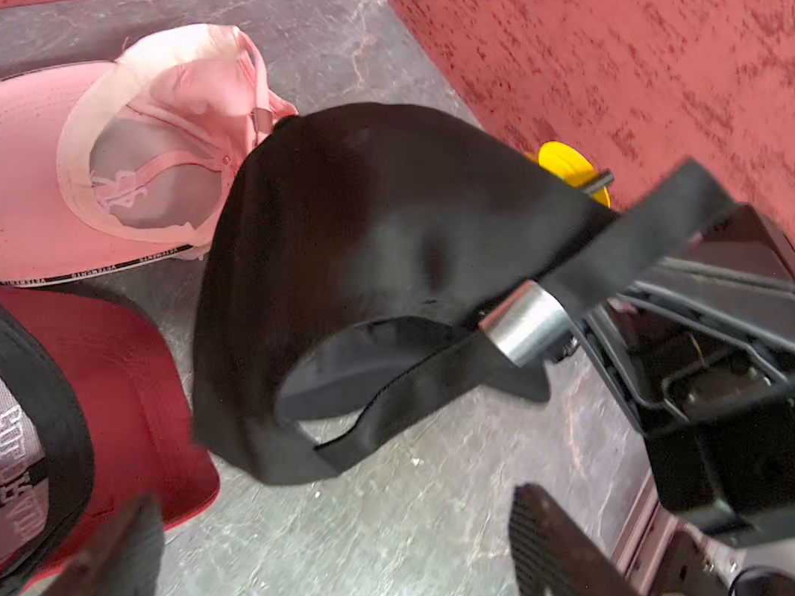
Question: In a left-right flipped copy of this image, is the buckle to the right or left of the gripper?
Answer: left

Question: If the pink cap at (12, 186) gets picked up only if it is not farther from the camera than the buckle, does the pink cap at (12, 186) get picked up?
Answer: no

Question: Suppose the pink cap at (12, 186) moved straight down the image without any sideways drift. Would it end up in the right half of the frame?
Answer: no

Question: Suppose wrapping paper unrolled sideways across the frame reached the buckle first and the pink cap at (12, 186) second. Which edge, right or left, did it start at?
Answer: right

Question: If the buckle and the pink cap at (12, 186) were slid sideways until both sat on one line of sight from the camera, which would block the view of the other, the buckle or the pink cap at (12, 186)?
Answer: the buckle

